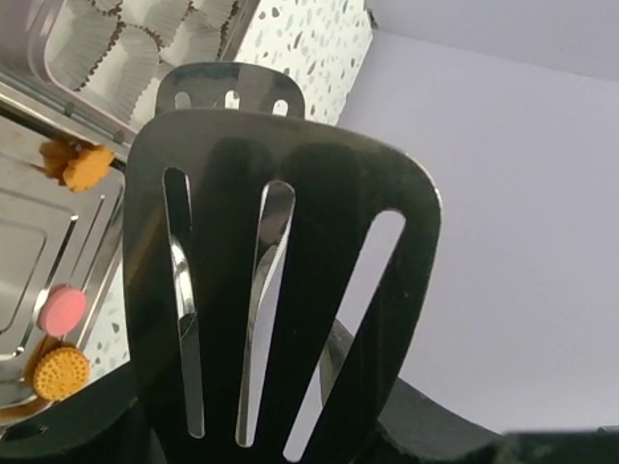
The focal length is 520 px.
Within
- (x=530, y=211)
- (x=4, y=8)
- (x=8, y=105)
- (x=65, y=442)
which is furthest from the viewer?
(x=530, y=211)

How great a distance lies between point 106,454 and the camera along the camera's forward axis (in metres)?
0.06

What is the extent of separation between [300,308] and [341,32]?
2.594 feet

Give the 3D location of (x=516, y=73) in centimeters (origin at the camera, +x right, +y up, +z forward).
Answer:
(34.9, 26.7, 88.5)

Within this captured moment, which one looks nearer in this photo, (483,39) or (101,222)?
(101,222)

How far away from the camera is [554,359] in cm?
77.4

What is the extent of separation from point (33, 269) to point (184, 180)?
1.247 ft

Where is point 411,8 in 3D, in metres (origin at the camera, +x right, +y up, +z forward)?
(0.167, 0.367, 0.858)

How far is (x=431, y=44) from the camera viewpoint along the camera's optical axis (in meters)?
0.94

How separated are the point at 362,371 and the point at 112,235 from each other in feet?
1.42

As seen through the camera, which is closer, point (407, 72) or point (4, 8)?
point (4, 8)

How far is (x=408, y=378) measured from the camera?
2.726 feet

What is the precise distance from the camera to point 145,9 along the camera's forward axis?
373mm

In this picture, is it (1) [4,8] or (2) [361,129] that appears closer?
(1) [4,8]

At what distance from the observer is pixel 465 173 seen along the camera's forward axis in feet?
2.86

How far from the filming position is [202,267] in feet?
0.25

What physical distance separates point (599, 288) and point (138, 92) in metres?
0.71

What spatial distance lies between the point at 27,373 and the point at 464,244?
2.153 ft

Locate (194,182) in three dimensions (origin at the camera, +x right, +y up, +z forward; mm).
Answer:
(-16, 7, 71)

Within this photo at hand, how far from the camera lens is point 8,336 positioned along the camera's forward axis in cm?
39.4

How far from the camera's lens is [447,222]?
2.835 ft

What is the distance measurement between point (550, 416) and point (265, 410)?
31.69 inches

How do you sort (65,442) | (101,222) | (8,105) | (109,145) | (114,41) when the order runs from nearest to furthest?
(65,442) < (8,105) < (114,41) < (109,145) < (101,222)
